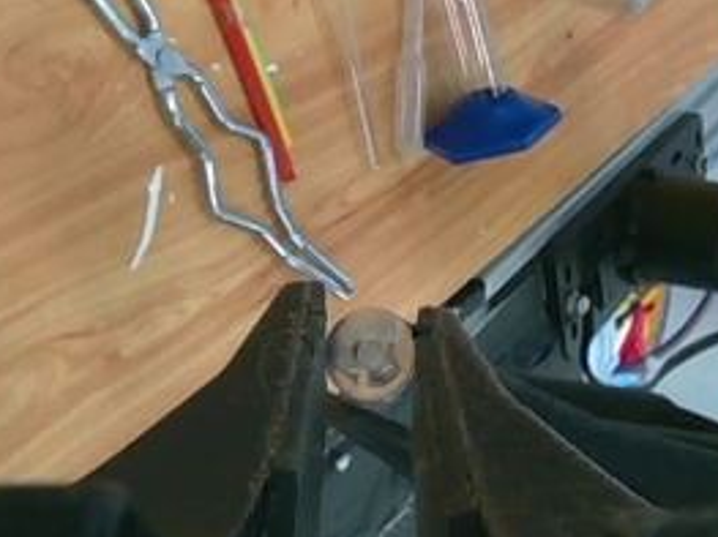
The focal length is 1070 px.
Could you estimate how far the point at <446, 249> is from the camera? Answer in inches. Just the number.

18.9

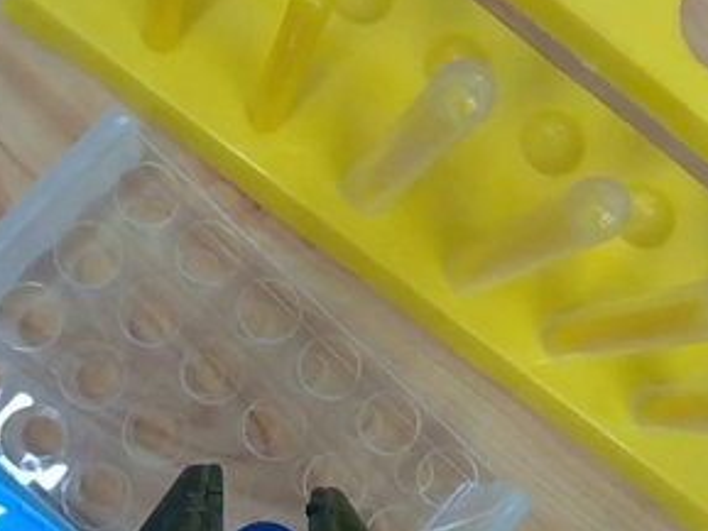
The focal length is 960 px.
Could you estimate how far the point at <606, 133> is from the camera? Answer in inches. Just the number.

10.5

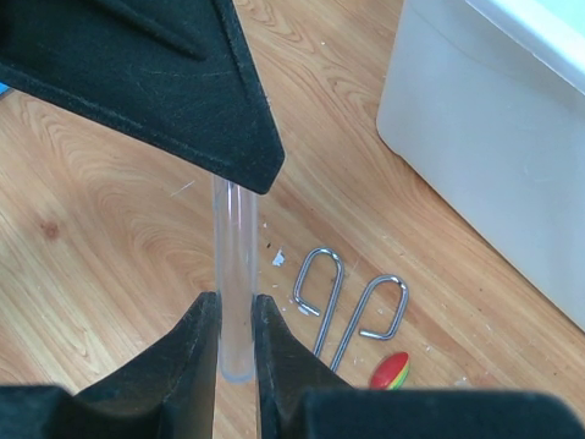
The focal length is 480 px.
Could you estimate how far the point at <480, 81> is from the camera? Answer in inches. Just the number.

10.4

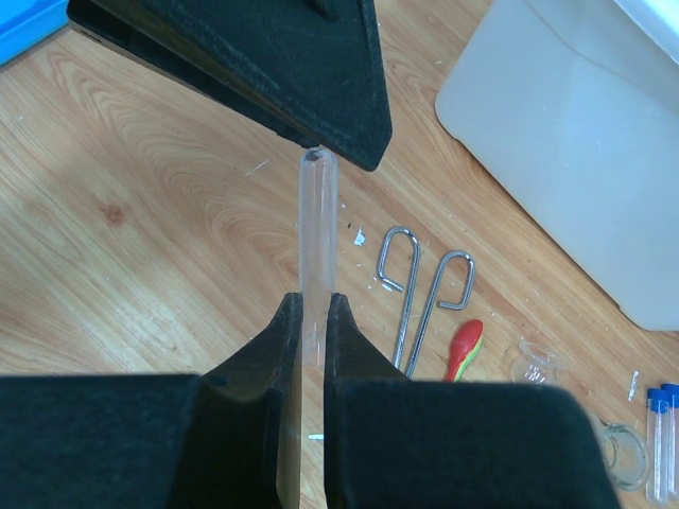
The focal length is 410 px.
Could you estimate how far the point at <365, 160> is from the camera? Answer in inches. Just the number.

4.1

